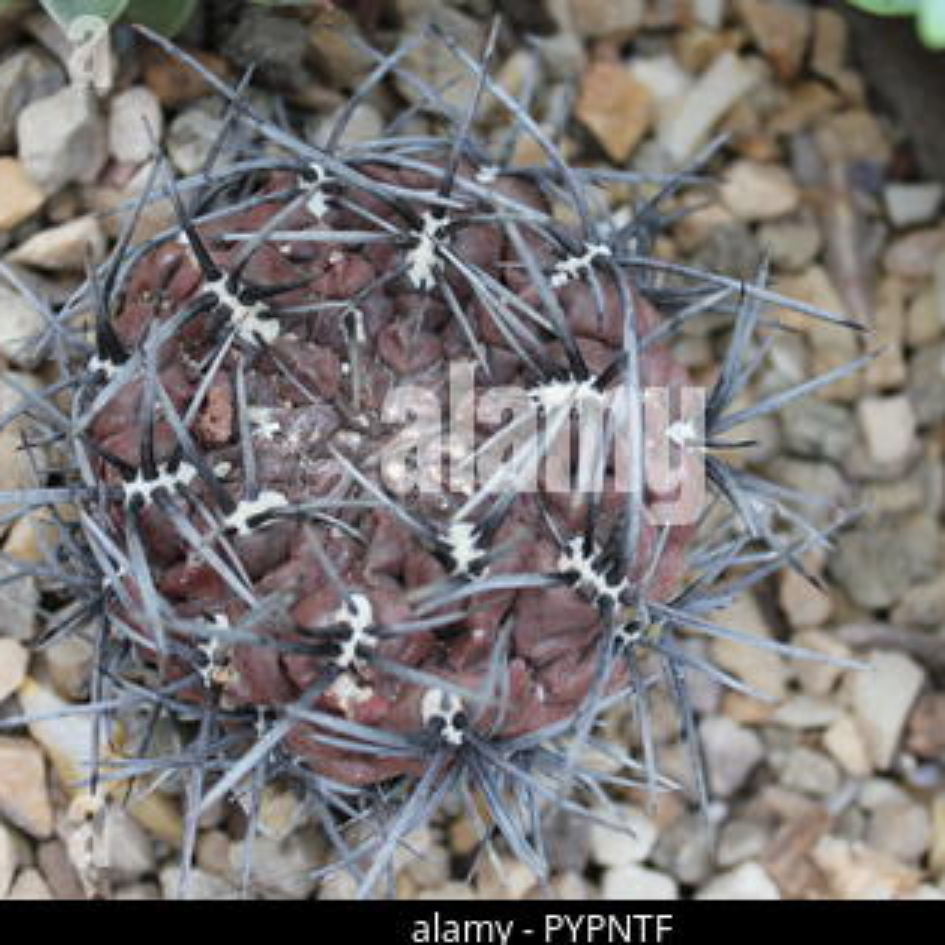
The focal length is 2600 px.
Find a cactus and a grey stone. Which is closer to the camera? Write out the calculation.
Cactus: pixel (361, 535), depth ≈ 32.8 cm
Grey stone: pixel (886, 559), depth ≈ 43.6 cm
Depths: 32.8 < 43.6
Answer: cactus
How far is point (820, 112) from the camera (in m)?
0.45
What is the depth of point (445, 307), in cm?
34.2
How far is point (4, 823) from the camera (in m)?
0.40
